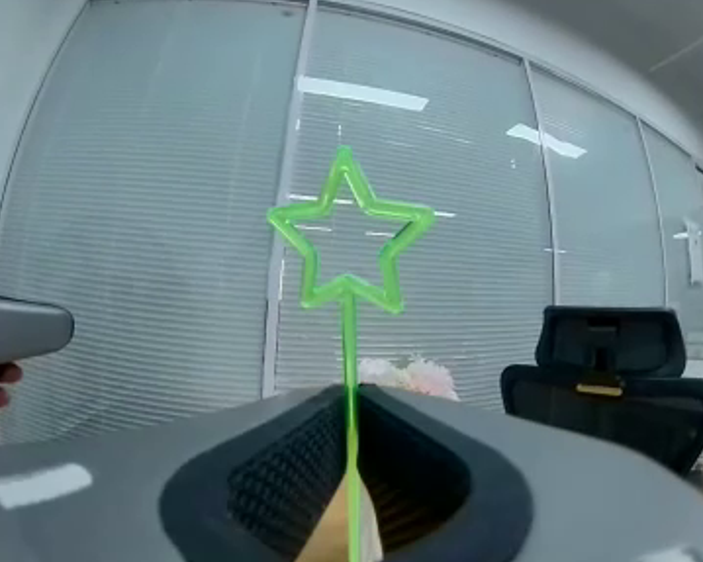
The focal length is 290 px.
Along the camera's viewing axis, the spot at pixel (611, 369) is 19.1 inches out.
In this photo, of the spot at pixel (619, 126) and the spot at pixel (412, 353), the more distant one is the spot at pixel (619, 126).
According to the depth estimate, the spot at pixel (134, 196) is 31.8 inches from the camera.
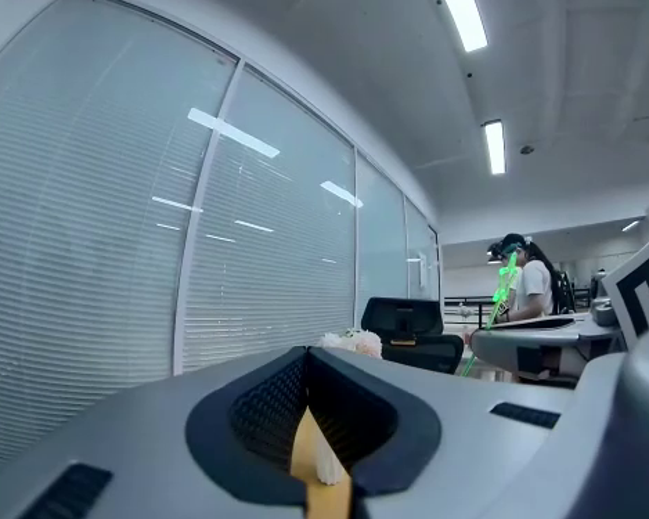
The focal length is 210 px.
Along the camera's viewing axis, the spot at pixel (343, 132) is 60.6 inches out.
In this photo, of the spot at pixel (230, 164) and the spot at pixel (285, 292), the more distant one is the spot at pixel (285, 292).
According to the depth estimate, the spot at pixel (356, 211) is 63.3 inches from the camera.
